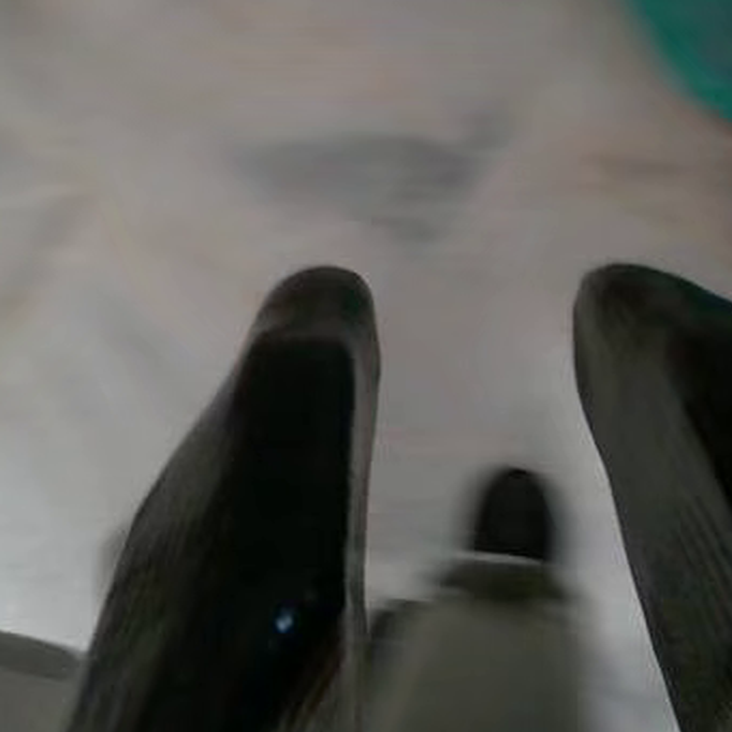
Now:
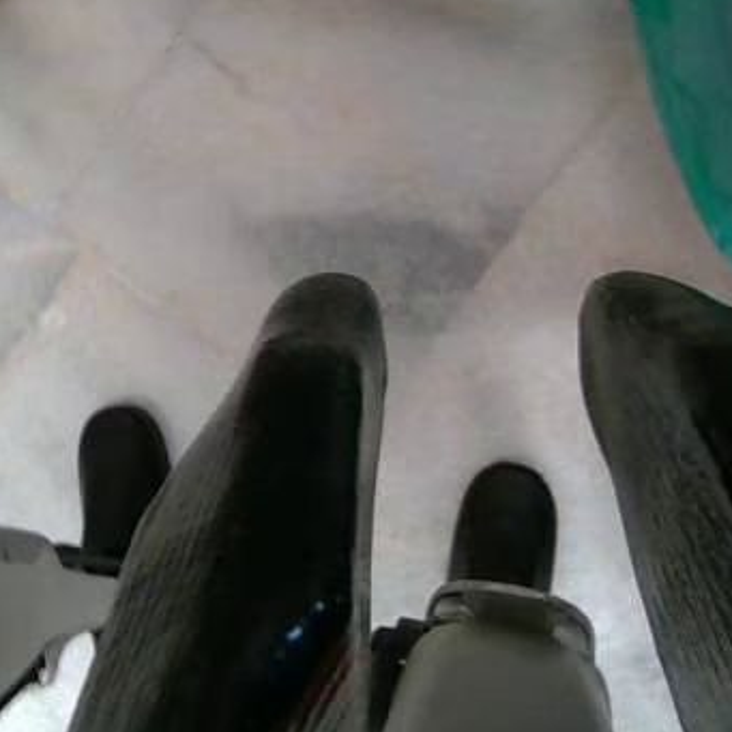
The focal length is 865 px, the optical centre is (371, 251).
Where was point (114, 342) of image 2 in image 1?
[128, 274]
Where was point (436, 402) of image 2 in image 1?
[439, 306]
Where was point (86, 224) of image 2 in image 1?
[97, 166]
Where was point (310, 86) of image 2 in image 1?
[301, 20]
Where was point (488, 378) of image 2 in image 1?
[487, 279]
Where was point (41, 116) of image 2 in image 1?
[50, 70]
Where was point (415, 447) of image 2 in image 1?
[421, 350]
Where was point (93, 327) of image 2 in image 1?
[107, 262]
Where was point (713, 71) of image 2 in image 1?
out of view
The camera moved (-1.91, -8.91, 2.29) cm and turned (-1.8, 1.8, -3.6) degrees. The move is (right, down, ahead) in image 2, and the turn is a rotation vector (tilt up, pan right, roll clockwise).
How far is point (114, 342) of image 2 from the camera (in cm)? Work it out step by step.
In image 1: (128, 274)
Lens distortion: small
With the camera's turn undone = (128, 274) rotated by (1.8, -1.8, 3.6) degrees = (98, 231)
Parallax in y = 231 − 342 = -111 px
Pixels from centre = 231 − 251 = -20 px
Depth = (focal length × move down − pixels from centre × move ahead) / parallax = (865 × (-8.91) − (-20) × 2.29) / (-111) = (-7707.15 − (-45.8)) / (-111) = -7661.35 / (-111) = 69.0 cm
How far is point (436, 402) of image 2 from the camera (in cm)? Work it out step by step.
In image 1: (439, 306)
Lens distortion: small
With the camera's turn undone = (439, 306) rotated by (1.8, -1.8, 3.6) degrees = (409, 282)
Parallax in y = 282 − 402 = -120 px
Pixels from centre = 282 − 251 = 31 px
Depth = (focal length × move down − pixels from centre × move ahead) / parallax = (865 × (-8.91) − 31 × 2.29) / (-120) = (-7707.15 − 70.99) / (-120) = -7778.14 / (-120) = 64.8 cm
